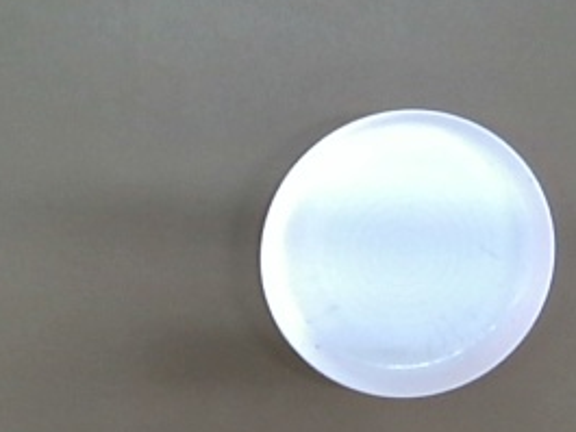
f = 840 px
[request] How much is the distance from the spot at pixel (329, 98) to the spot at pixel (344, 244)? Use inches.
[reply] 3.6 inches
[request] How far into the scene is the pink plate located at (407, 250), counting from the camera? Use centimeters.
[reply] 54.2 centimeters
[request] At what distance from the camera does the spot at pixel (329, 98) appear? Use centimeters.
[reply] 52.7 centimeters
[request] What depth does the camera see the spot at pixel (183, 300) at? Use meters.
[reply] 0.548 meters
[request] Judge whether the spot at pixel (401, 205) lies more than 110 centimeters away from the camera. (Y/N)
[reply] N
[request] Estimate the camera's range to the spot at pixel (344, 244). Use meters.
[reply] 0.540 meters
